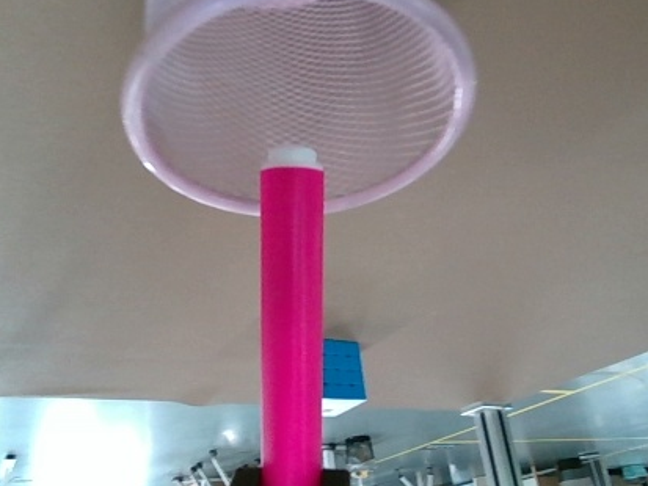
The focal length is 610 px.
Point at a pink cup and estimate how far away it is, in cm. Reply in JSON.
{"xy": [292, 33], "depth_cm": 19.4}
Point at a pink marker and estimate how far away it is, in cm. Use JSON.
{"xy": [291, 347], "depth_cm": 13.8}
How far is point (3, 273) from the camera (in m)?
0.391
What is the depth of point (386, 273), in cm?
47.9
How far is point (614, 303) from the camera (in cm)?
63.6
